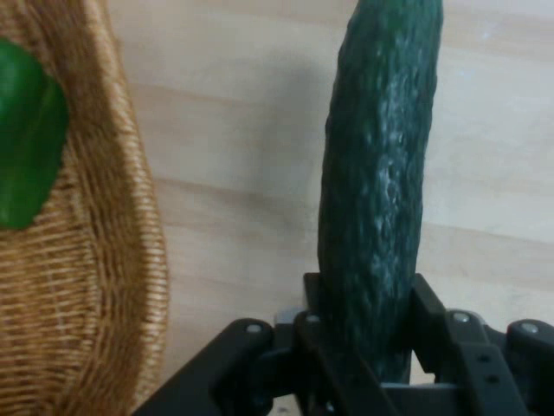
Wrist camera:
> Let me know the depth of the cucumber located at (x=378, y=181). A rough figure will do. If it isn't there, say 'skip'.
It's about 153 millimeters away.
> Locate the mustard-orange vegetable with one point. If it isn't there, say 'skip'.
skip
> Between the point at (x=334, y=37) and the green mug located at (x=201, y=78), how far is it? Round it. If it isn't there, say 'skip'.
skip
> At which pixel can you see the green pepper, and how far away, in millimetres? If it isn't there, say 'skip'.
(x=28, y=139), 229 millimeters
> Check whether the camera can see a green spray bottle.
No.
